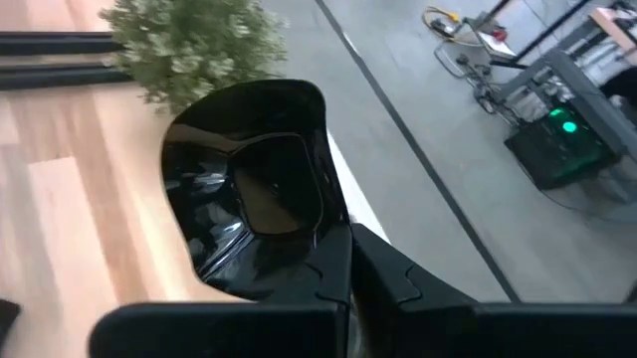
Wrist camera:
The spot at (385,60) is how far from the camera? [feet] Roughly 7.7 ft from the viewpoint.
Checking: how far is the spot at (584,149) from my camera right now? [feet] Approximately 6.8 ft.
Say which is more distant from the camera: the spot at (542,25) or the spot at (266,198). The spot at (542,25) is further.
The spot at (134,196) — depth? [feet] 1.3 ft.
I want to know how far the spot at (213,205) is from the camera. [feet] Roughly 0.5 ft.
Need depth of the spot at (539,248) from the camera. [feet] 6.5 ft, roughly.
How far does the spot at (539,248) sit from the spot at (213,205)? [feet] Roughly 7.7 ft.
